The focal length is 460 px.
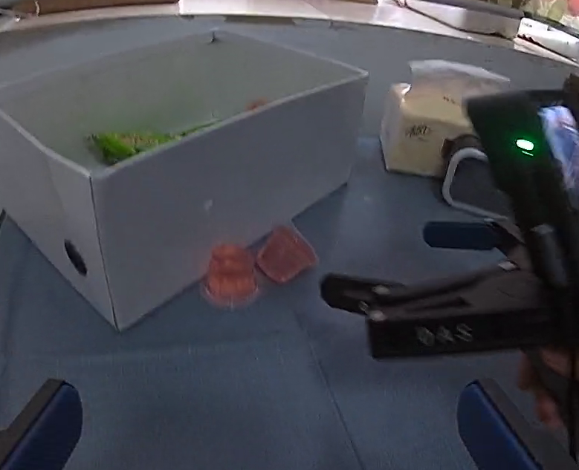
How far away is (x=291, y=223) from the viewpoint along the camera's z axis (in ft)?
1.33

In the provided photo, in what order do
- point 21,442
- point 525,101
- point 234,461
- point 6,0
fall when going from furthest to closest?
point 6,0, point 234,461, point 525,101, point 21,442

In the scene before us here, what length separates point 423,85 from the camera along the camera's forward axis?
452 mm

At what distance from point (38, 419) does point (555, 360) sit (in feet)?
0.60

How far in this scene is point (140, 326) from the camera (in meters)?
0.29

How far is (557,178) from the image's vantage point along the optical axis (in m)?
0.15

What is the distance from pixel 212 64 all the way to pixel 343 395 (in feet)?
1.31

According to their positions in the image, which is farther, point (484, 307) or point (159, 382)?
point (159, 382)

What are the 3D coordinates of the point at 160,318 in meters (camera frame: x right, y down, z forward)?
(-0.088, 0.057, 0.301)

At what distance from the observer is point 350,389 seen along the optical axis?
10.83 inches

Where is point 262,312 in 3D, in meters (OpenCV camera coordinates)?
(-0.019, 0.055, 0.318)

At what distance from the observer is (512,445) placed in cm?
8.0

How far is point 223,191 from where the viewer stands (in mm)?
307

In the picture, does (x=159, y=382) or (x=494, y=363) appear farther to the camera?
(x=494, y=363)

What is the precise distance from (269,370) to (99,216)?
14.0cm

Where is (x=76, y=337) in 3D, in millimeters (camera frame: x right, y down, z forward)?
(-142, 68, 277)

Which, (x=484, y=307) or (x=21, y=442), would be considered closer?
(x=21, y=442)

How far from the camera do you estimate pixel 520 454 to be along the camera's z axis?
0.253 ft

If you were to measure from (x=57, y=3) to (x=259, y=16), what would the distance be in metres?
0.27

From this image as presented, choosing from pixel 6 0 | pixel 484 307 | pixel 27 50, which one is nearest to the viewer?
pixel 484 307

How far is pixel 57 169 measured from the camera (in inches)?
9.12

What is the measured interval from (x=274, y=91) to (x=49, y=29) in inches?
11.74

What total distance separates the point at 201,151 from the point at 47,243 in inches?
5.79
